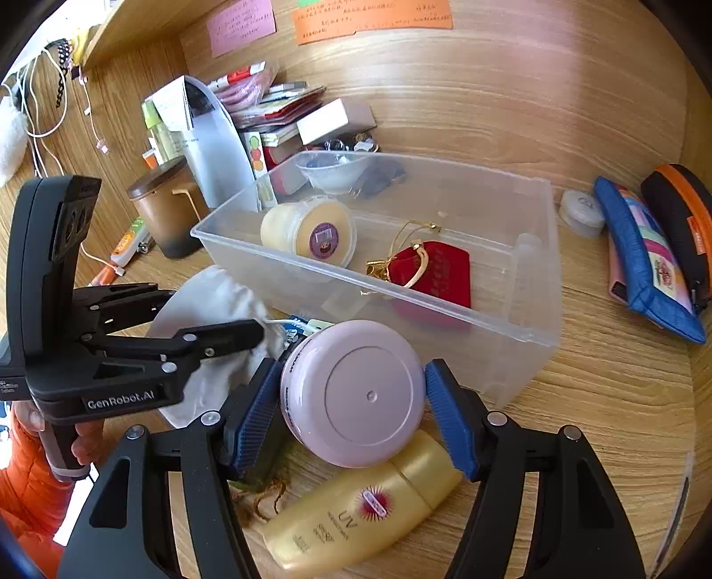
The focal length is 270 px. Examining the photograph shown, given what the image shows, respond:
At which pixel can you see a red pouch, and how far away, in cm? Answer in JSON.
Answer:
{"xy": [432, 272], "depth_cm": 19.3}

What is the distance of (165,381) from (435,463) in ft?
0.423

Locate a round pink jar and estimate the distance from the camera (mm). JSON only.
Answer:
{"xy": [356, 392], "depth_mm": 98}

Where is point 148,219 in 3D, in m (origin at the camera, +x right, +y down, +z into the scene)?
(-0.249, -0.094, 0.261)

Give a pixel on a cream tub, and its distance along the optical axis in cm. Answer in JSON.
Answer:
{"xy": [312, 232], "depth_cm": 19.9}

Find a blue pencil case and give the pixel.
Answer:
[645,254]

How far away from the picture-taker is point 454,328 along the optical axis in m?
0.115

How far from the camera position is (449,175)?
0.705 ft

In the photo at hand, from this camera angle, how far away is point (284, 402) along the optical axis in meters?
0.096

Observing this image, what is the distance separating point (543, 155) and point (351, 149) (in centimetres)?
24.2

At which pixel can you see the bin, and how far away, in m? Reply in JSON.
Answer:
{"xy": [356, 281], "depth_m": 0.128}

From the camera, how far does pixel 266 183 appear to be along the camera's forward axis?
0.823 feet

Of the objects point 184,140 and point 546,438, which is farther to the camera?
point 184,140

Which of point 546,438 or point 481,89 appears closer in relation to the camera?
point 546,438

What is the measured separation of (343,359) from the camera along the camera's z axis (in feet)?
0.324

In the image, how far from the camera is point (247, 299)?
16.3 cm

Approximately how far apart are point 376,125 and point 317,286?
282 millimetres

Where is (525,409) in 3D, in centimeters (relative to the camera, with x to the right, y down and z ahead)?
(11.0, 7.2, 13.8)

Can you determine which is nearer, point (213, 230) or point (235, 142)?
point (213, 230)

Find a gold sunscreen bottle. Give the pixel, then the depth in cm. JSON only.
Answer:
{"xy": [365, 508], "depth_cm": 10.0}

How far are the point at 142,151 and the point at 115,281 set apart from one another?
0.754 ft

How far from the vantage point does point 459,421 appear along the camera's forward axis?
2.89 inches

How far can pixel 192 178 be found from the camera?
27.7cm
